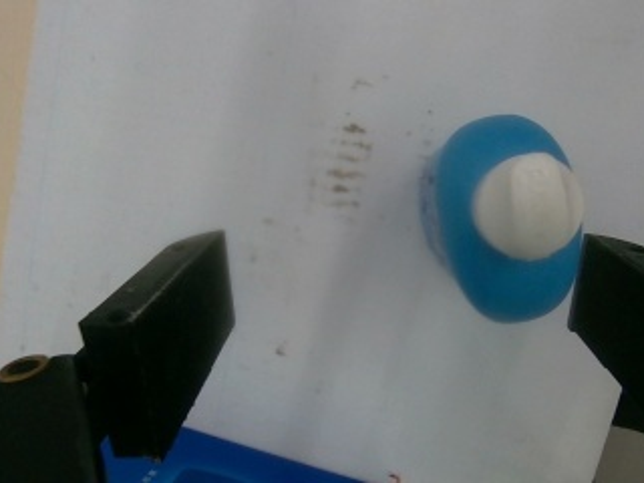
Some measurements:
| straight-line distance the point at (377, 318) to the point at (459, 168) (centimetres) | 19.9 |
| camera range to the bottle (centimetres) | 12.9 |
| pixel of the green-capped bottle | Not in the image |
| the point at (45, 121) depth estimate (centimetres) | 36.5 |
